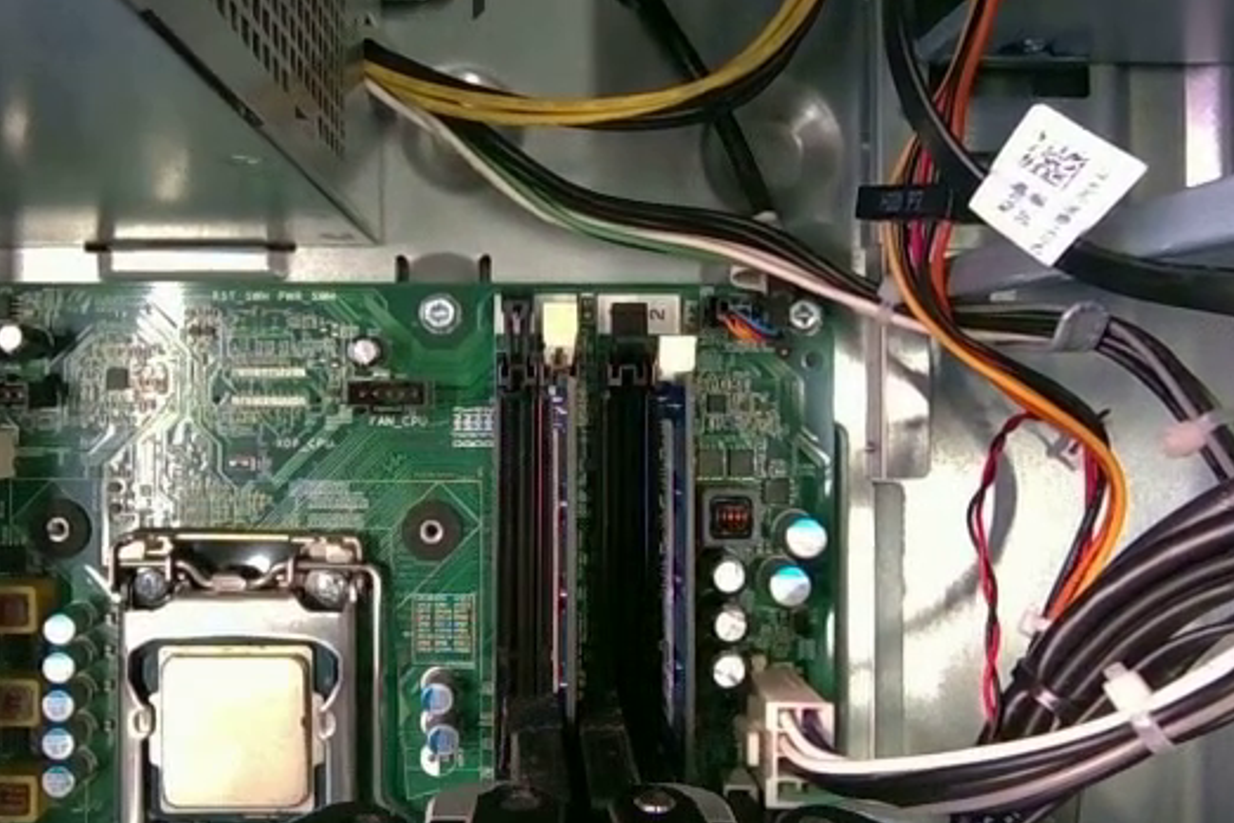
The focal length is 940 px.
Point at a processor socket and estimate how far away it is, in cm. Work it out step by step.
Position in the image: (235, 705)
Edge pixels: (230, 646), (235, 814)
Apparent size = sqrt((235 - 230)^2 + (814 - 646)^2) = 168 px
Physical size ≈ 3.3 cm
Depth = focal length * physical size / apparent size = 940 * 3.3 / 168 = 18.5 cm
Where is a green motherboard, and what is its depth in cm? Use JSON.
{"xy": [13, 476], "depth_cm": 18.7}
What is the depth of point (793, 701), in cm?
16.3
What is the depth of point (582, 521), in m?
0.176
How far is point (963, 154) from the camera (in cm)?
12.1
